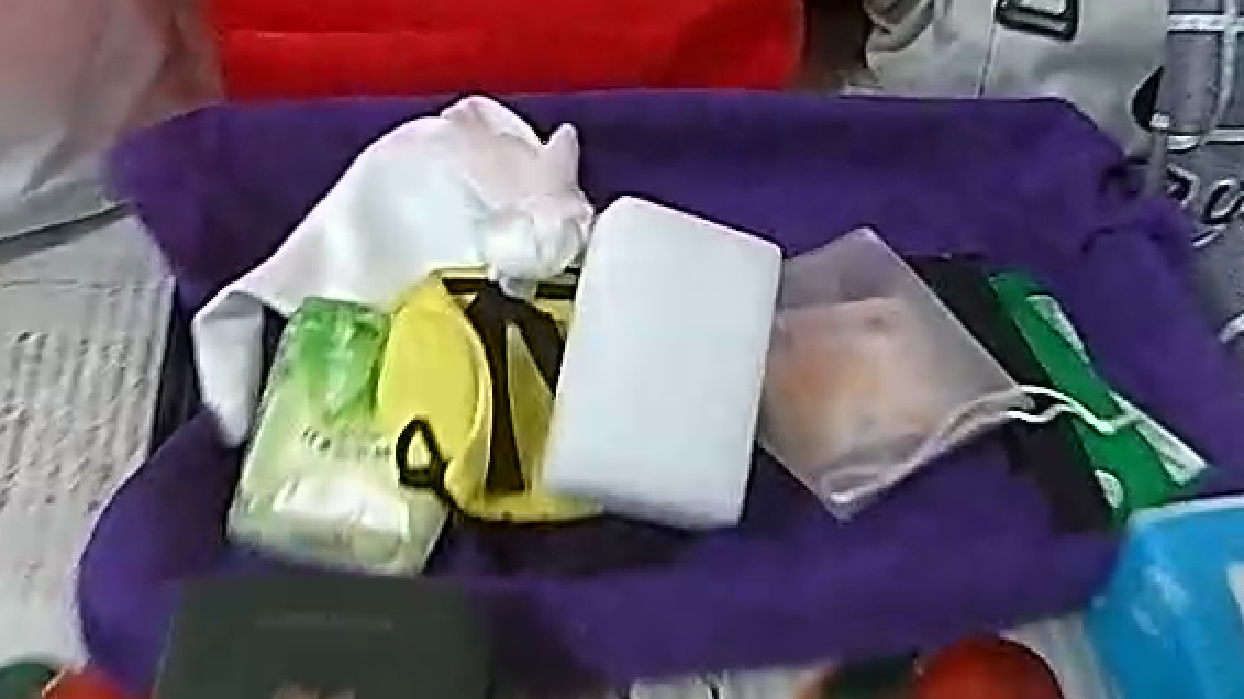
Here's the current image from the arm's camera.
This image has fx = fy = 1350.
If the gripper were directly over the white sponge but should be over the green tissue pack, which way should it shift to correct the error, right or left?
left
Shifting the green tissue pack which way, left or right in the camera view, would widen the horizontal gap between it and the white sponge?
left
